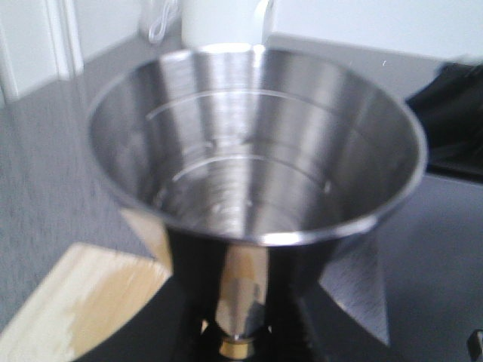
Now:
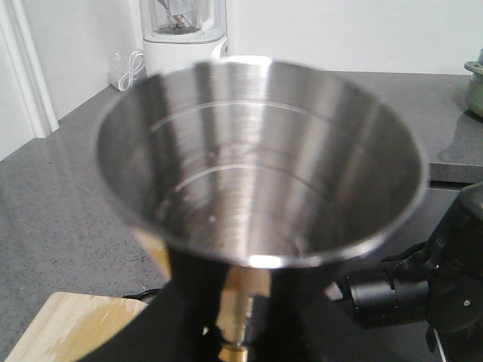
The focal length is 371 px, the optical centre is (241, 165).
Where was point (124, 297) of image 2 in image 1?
[151, 257]
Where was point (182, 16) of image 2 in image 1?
out of view
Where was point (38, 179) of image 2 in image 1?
[59, 123]
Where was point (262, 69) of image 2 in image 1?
moved
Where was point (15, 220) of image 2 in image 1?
[32, 163]
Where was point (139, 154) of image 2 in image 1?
moved
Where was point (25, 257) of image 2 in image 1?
[42, 203]
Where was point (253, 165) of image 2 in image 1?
moved
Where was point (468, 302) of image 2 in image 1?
out of view
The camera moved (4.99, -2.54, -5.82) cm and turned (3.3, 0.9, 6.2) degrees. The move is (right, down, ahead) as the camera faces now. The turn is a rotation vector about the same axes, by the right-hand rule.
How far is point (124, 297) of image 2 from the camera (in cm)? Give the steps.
In image 1: (151, 257)
Lens distortion: small
Without the rotation = (151, 257) rotated by (-3.3, -0.9, -6.2) degrees = (155, 290)
Disparity in x = 155 - 124 = 31 px
Pixels from centre = 155 - 241 = -86 px
Depth = (focal length * move right - pixels from centre * move ahead) / disparity = (371 * 4.99 - (-86) * (-5.82)) / 31 = (1851.29 - 500.52) / 31 = 1350.77 / 31 = 43.6 cm
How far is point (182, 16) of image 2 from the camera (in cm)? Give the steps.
In image 1: out of view, so can't triangulate
Depth: about 91.0 cm
